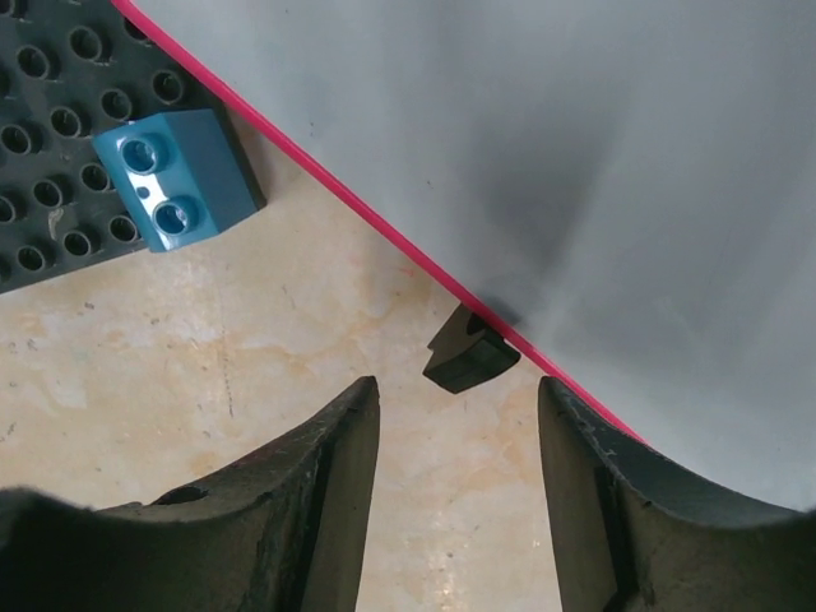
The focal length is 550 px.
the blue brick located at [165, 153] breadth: 3.2 cm.
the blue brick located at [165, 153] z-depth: 13.4 cm.
